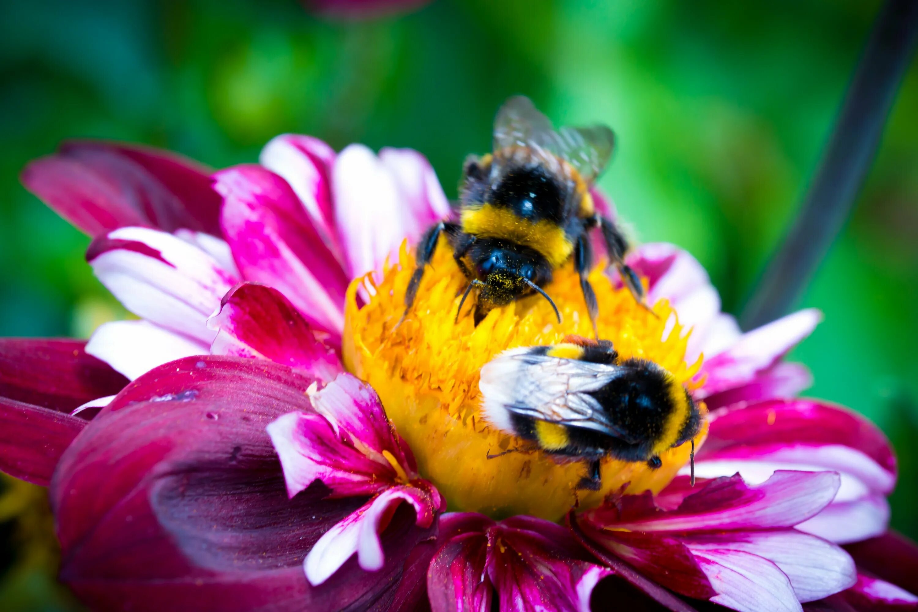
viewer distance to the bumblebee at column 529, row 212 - 9cm
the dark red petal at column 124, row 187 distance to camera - 10cm
